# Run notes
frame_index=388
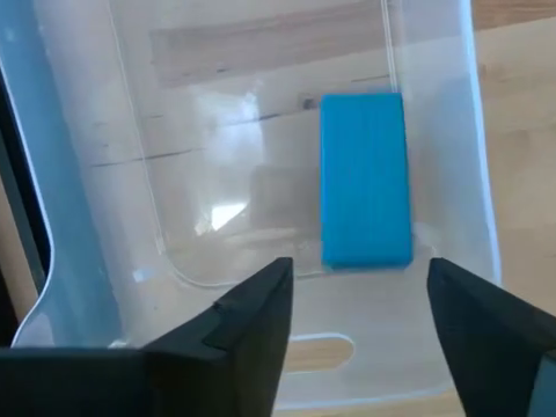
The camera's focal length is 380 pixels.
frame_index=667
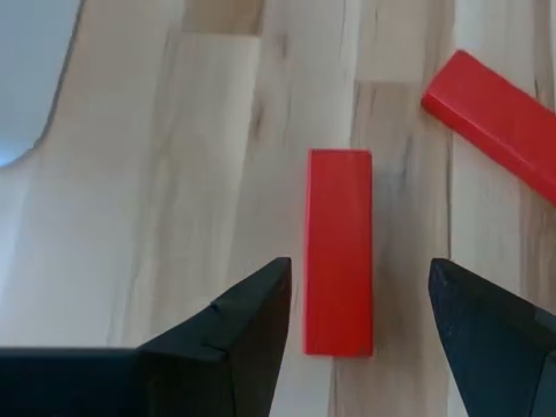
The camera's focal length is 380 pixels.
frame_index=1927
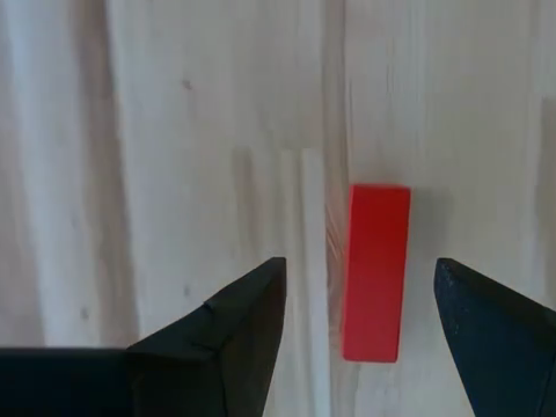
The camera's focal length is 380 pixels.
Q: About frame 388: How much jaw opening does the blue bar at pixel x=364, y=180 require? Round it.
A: The blue bar at pixel x=364, y=180: about 3 cm.
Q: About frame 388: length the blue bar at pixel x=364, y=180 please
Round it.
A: Around 6 cm long.
